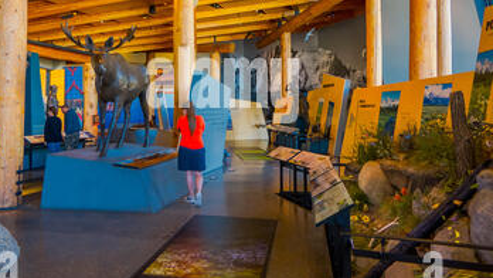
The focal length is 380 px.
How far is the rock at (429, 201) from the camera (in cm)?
280.9
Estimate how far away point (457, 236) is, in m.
2.297
